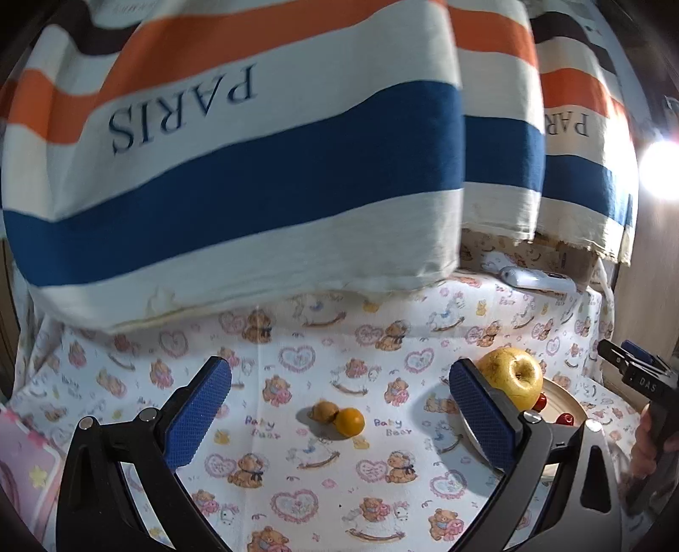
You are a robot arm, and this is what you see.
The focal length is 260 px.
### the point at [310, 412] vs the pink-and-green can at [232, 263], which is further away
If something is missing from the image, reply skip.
skip

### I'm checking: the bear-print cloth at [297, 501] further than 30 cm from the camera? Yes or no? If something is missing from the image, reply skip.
no

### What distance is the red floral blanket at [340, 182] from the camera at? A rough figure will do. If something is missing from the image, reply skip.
skip

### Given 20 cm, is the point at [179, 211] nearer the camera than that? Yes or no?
yes

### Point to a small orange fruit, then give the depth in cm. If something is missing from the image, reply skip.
[349, 421], 22 cm

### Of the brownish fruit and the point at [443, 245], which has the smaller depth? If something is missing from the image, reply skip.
the point at [443, 245]

